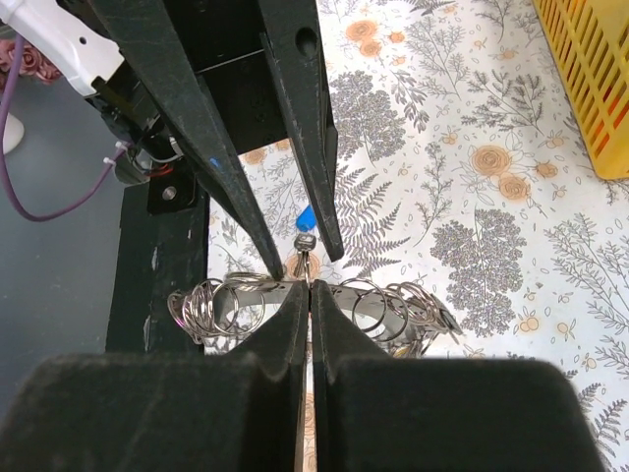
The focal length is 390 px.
how far ahead of the gripper tips is the yellow basket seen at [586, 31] along its axis
1) 89.7 inches 2) 45.2 inches 3) 22.8 inches 4) 11.5 inches

4

Sideways, where's the yellow basket compared to the fingertips?
1) 9.8 inches left 2) 9.8 inches right

2

